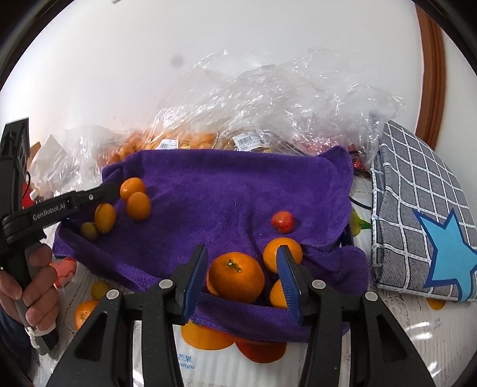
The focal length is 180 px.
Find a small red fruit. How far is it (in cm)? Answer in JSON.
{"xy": [282, 221], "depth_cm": 17.3}
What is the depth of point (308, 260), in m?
0.150
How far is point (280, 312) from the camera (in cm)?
9.5
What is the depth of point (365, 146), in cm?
21.7
